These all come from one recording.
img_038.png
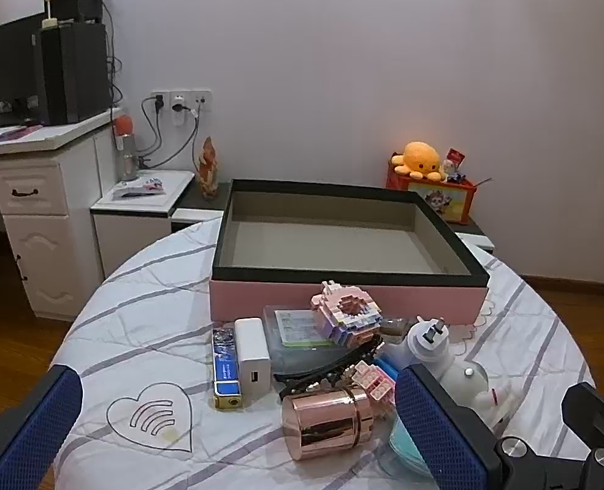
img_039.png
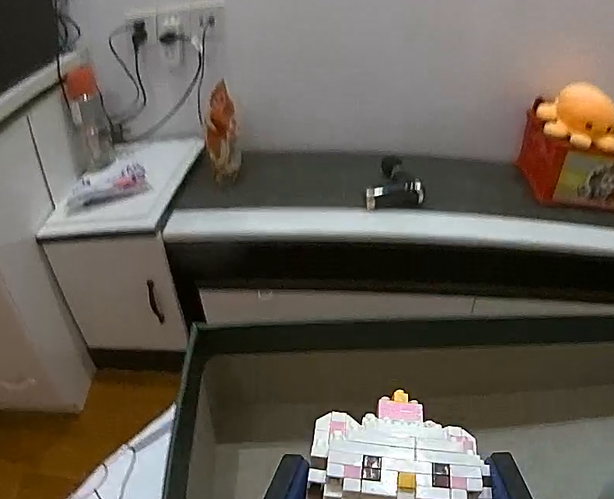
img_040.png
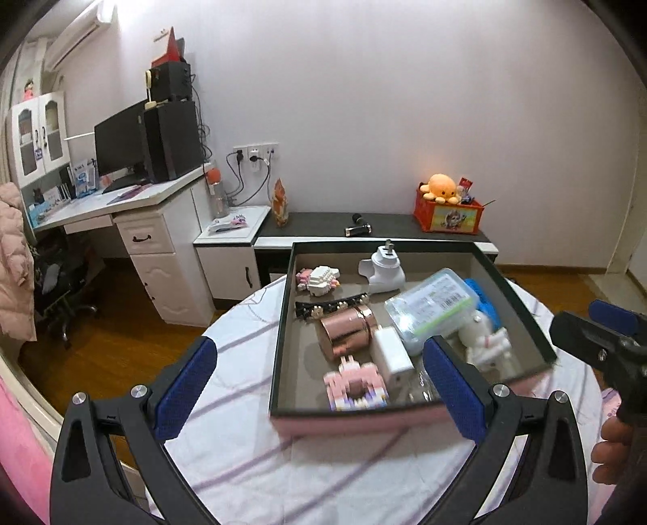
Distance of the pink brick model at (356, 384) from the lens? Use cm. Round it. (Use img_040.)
It's roughly 20 centimeters from the lens.
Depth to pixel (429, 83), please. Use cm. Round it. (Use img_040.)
It's 91 centimeters away.
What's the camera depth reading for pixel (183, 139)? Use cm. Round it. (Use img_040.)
Close to 95 centimeters.
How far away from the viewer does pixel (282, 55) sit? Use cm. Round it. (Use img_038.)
133 centimeters or so.
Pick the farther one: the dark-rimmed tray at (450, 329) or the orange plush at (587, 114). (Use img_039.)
That would be the orange plush.
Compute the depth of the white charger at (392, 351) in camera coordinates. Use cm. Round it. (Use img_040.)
That's 21 centimeters.
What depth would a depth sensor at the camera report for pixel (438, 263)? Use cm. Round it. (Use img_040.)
It's roughly 35 centimeters from the lens.
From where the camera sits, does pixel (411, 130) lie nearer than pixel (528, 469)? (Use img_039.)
No.
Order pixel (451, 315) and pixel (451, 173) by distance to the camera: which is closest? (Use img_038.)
Pixel (451, 315) is closer to the camera.
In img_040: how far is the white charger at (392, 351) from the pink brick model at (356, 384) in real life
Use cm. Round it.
About 4 centimeters.
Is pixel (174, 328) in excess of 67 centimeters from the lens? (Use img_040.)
Yes.
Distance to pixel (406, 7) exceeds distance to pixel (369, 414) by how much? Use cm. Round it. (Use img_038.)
Around 100 centimeters, I think.
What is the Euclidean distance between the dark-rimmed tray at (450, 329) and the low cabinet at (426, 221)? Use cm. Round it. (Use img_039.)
About 76 centimeters.
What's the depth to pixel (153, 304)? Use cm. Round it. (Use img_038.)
The depth is 35 centimeters.
